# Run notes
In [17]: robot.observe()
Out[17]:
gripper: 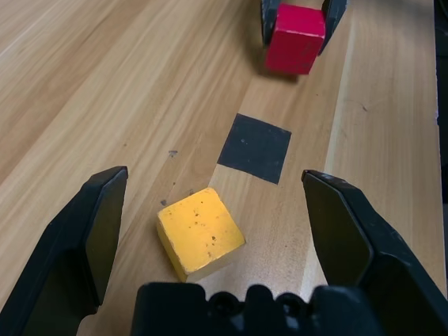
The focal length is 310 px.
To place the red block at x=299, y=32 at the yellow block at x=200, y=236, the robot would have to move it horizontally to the left in the image.
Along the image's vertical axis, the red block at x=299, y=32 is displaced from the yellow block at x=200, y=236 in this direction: up.
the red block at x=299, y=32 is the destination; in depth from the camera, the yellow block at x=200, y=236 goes farther
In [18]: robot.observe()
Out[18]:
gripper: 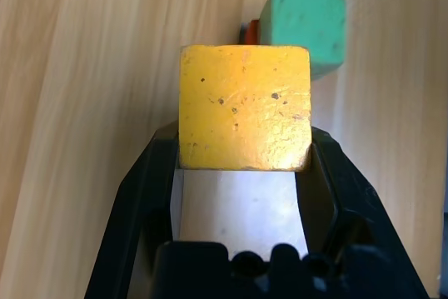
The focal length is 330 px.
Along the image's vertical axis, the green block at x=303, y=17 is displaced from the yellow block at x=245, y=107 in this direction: up.
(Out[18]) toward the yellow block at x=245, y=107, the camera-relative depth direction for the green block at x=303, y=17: closer
